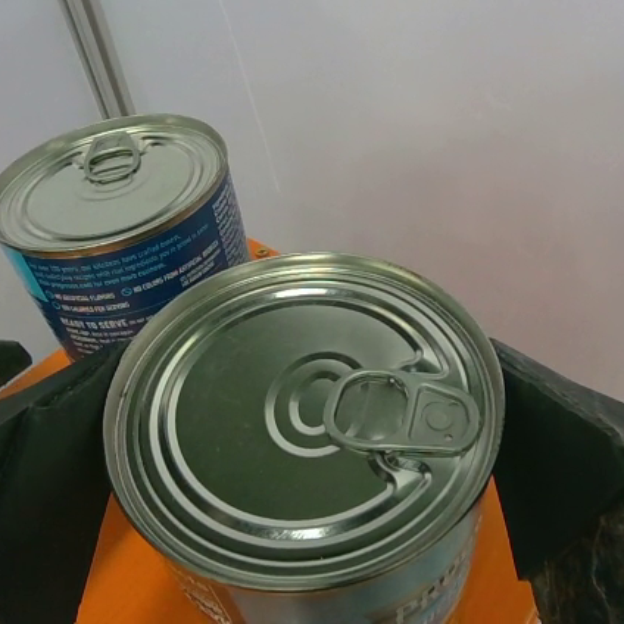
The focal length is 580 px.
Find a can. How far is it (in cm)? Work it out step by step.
Position in the image: (303, 418)
Edges: (105, 438), (499, 438)
Size in the image = 499 − 105 = 394 px
Actual size ≈ 7.6 cm
Distance from the camera = focal length × actual size / size in the image = 580 × 7.6 / 394 = 11.2 cm
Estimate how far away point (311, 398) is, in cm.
12.5
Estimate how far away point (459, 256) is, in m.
0.478
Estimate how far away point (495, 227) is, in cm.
43.6
